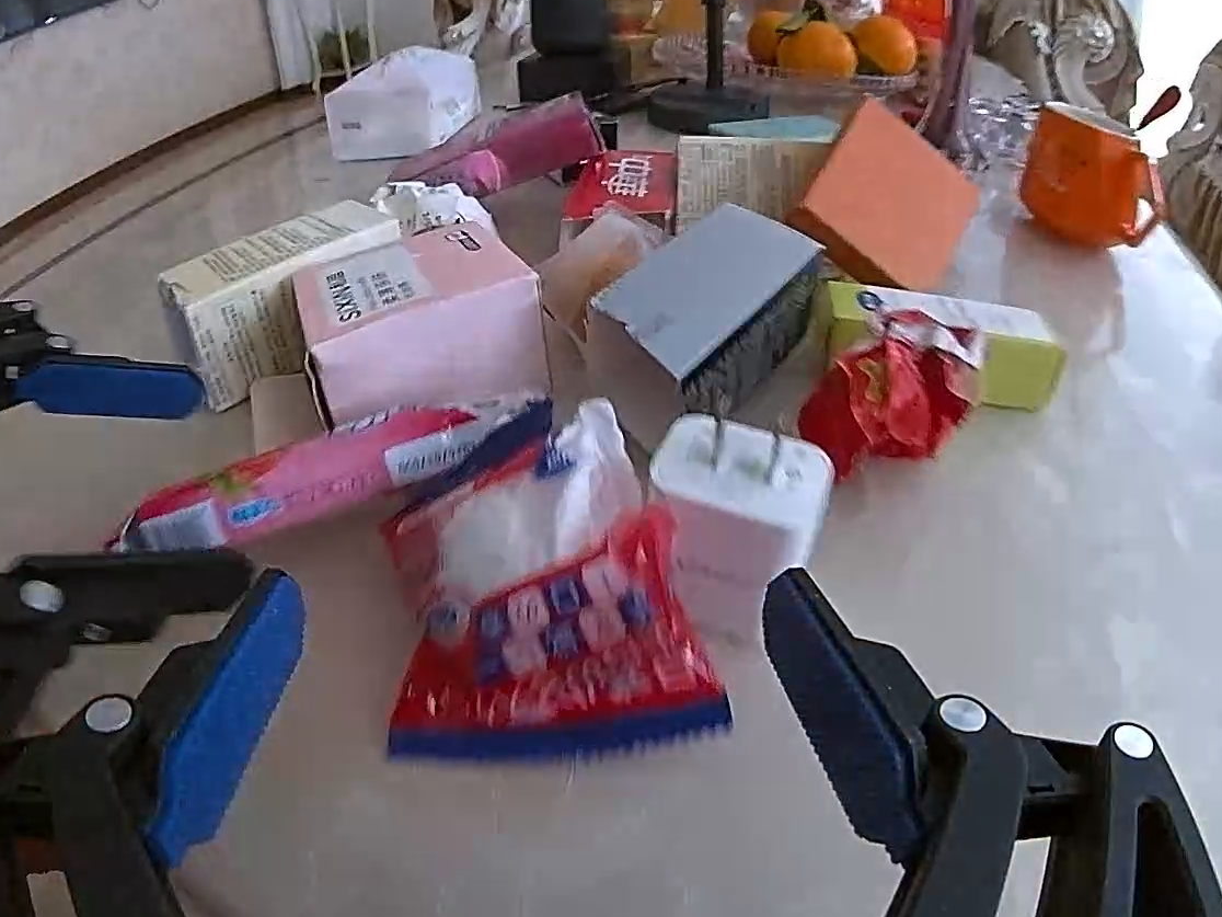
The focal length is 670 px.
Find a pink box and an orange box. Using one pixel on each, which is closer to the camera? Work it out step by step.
Pink box: pixel (437, 317), depth ≈ 20.2 cm
Orange box: pixel (887, 203), depth ≈ 24.4 cm
Depths: 20.2 < 24.4
Answer: pink box
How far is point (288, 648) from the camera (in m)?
0.103
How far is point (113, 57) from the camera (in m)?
2.368
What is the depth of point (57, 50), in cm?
209.9
